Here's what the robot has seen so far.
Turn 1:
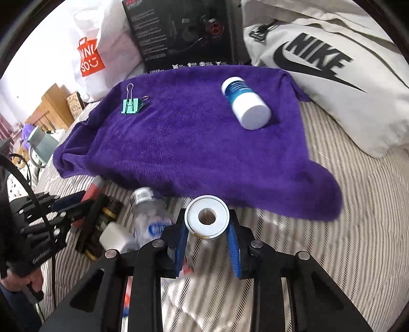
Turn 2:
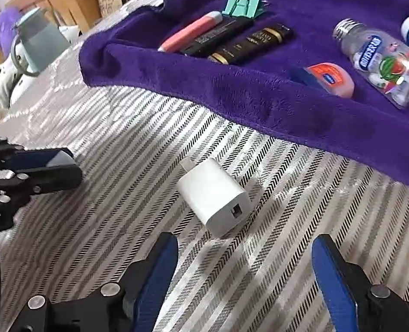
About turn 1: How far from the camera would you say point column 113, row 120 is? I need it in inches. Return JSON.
{"answer_in": 9.2}
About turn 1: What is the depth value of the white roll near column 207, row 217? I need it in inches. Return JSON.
{"answer_in": 4.1}
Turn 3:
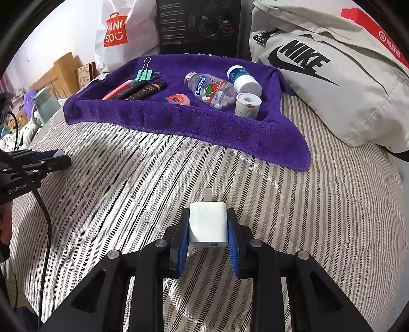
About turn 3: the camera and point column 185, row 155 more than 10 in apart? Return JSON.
{"answer": false}
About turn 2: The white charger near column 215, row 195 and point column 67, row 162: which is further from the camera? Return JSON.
{"answer": "point column 67, row 162"}
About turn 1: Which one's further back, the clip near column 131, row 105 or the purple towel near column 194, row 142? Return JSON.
{"answer": "clip"}
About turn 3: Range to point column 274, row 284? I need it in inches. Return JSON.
{"answer_in": 1.9}
